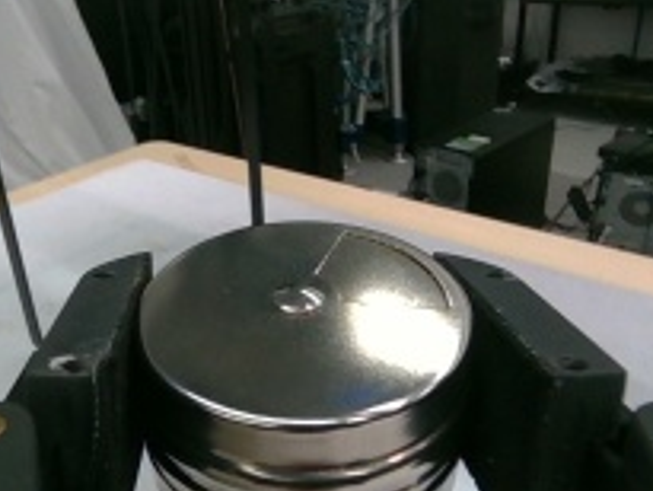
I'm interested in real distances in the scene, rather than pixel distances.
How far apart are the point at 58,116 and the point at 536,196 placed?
52.26 inches

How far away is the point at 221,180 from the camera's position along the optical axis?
2.070 feet

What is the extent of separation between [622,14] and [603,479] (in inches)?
132.96

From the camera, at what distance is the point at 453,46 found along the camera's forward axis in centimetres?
240.6

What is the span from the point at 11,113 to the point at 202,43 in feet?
2.28

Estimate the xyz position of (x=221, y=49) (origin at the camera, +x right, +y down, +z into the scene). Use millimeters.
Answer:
(-231, -424, 1498)

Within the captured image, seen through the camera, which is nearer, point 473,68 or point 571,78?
point 473,68

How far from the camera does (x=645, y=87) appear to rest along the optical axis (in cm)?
283.9

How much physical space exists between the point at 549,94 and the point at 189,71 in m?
2.05

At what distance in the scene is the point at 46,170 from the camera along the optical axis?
6.224 ft

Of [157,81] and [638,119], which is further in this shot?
[638,119]

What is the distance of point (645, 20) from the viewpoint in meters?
3.03

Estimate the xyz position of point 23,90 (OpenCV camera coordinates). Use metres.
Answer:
(-0.825, -0.424, 1.808)

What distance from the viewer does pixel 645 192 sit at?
1.57m

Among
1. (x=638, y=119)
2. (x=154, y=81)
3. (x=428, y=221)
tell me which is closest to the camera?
(x=428, y=221)

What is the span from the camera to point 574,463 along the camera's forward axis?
7.4cm

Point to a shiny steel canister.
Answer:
[304,416]

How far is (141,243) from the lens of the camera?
0.52 m
